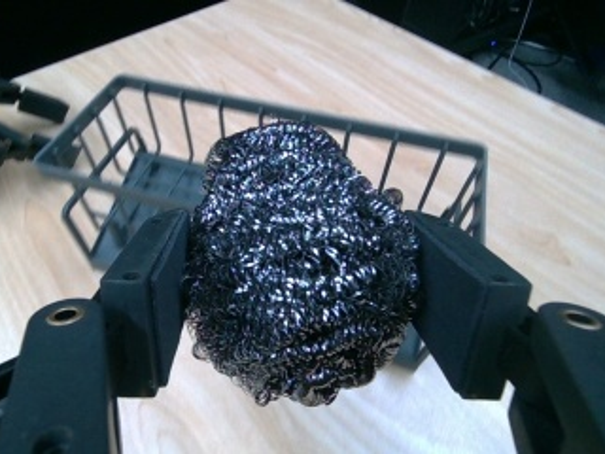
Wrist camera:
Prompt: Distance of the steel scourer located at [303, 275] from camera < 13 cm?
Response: Yes

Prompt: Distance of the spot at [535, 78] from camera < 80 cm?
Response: No

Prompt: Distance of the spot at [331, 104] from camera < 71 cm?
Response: Yes

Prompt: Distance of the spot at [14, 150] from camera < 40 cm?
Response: Yes

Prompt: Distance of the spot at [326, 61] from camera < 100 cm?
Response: Yes

